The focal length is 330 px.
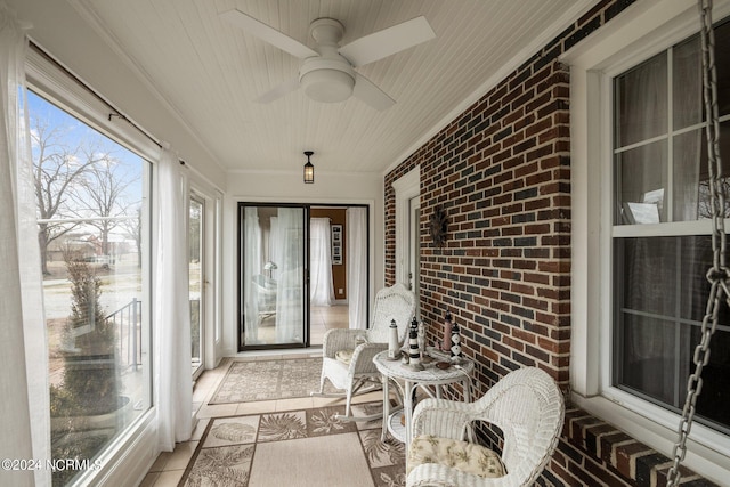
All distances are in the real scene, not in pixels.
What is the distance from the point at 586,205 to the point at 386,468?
1.96m

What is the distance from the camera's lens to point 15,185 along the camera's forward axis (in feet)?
3.38

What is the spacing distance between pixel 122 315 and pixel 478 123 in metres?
2.62

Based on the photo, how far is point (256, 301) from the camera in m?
4.53

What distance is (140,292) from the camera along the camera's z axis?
7.48ft

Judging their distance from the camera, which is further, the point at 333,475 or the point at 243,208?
the point at 243,208

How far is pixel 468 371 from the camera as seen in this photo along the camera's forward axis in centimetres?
203

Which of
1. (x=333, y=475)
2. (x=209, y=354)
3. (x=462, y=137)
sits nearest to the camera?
(x=333, y=475)

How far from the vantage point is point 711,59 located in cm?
72

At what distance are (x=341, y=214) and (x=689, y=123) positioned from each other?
697 cm

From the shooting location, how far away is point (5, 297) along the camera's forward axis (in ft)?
3.14

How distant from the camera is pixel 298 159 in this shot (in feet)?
12.6

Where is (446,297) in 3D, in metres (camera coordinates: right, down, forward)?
(0.68, 0.44, 2.72)

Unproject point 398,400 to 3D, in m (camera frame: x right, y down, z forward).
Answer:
(0.29, 1.37, 2.86)

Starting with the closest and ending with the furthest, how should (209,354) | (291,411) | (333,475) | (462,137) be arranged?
(333,475), (462,137), (291,411), (209,354)

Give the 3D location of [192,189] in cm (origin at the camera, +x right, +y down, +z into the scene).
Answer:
(-172, -53, 327)

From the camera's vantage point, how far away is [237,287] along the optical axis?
14.4 feet

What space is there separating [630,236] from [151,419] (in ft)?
9.83

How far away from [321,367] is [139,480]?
2114mm

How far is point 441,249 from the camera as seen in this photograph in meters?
2.81

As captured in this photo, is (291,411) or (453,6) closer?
(453,6)

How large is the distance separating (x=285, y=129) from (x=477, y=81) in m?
1.62

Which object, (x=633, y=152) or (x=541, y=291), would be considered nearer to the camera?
(x=633, y=152)
